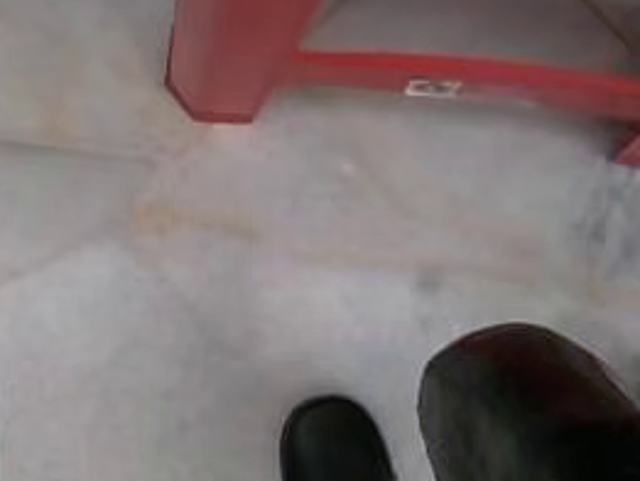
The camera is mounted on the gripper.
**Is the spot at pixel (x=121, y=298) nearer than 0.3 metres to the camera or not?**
no

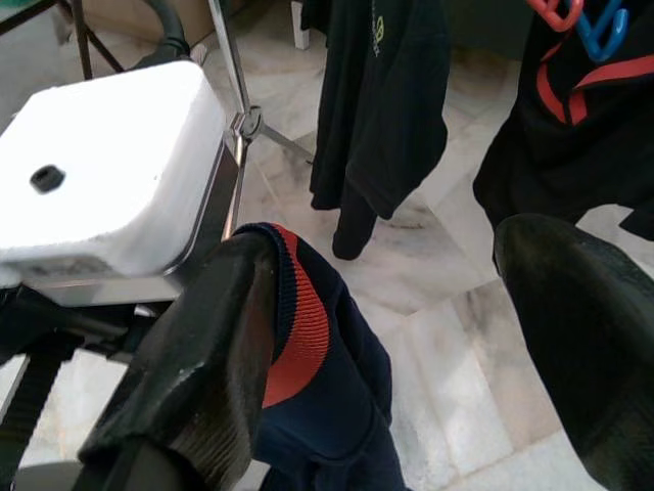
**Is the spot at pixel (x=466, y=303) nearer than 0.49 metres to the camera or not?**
no

